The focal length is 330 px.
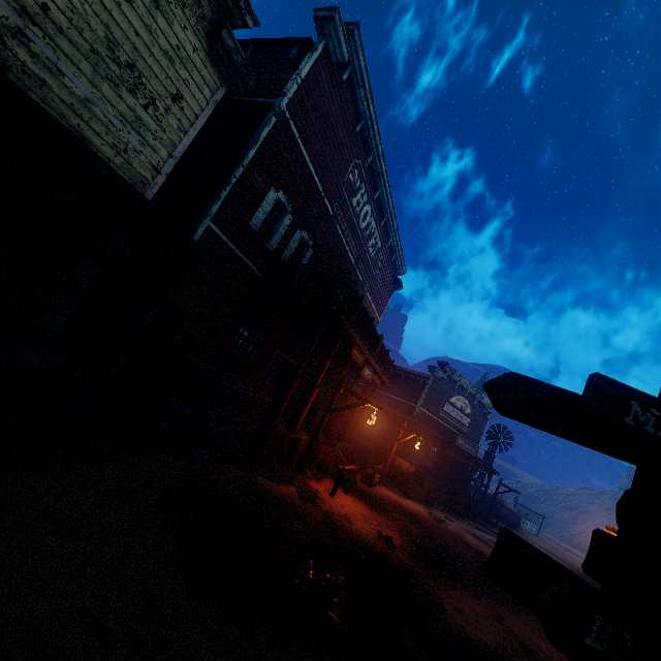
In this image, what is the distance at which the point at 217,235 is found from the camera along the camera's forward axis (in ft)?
29.2

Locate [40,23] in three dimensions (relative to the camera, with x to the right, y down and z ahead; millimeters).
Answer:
(-4194, -4449, 4785)

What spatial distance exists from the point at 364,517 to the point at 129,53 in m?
11.8

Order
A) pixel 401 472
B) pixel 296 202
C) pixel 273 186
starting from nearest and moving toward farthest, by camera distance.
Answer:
pixel 273 186
pixel 296 202
pixel 401 472

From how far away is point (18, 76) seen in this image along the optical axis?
15.7 feet

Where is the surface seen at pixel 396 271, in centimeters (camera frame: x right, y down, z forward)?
(447, -405, 2252)

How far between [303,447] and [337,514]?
3.33 m

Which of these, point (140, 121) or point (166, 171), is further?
point (166, 171)

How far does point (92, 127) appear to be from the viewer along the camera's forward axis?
5703mm

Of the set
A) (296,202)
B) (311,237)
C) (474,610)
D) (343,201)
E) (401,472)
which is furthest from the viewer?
(401,472)

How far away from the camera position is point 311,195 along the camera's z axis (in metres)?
11.7

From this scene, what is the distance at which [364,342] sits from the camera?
11977 mm

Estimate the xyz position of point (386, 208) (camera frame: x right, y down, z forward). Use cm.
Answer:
(291, -634, 1711)

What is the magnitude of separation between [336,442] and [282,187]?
10.5 metres

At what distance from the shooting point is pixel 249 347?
12062 mm

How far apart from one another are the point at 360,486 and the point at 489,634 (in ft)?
24.8

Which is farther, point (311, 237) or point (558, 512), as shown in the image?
point (558, 512)

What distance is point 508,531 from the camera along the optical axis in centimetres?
182

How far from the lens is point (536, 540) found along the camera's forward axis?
31.5 m

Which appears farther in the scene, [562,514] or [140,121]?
[562,514]

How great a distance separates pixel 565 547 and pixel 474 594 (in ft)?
162

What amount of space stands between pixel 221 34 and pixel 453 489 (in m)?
28.1

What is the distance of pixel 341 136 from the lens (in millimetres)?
12000
